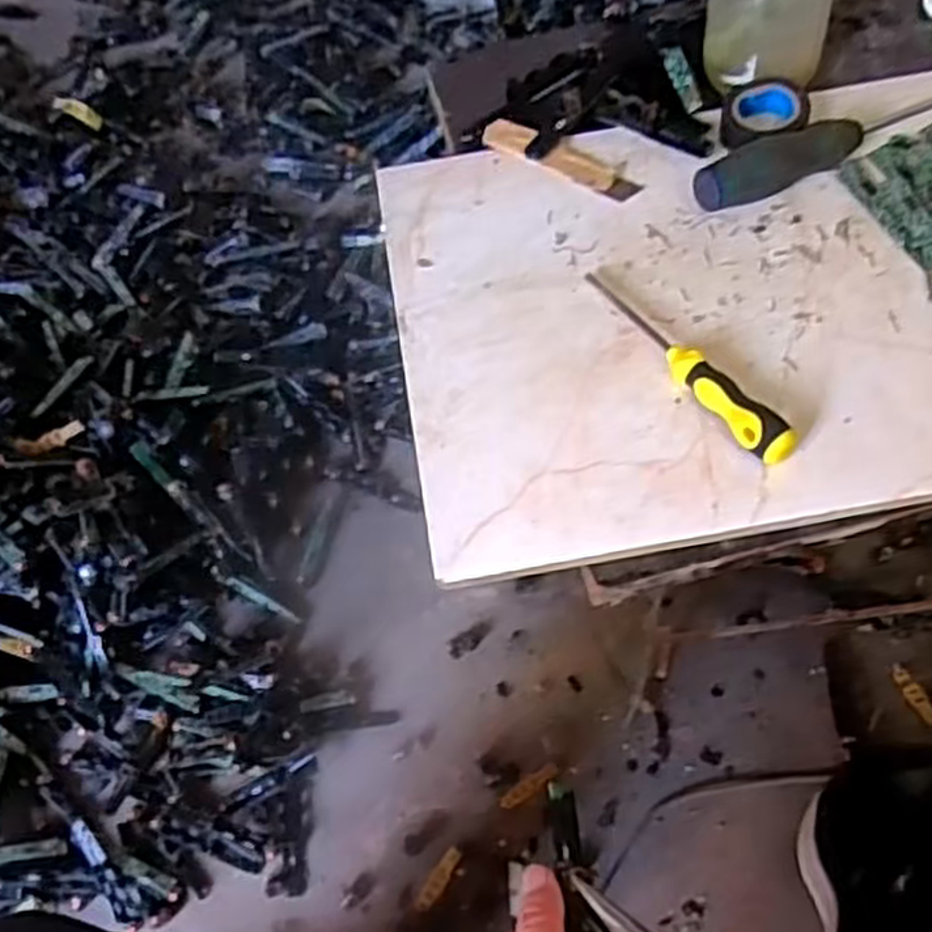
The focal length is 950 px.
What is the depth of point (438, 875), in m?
0.865
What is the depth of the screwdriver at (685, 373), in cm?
51.2
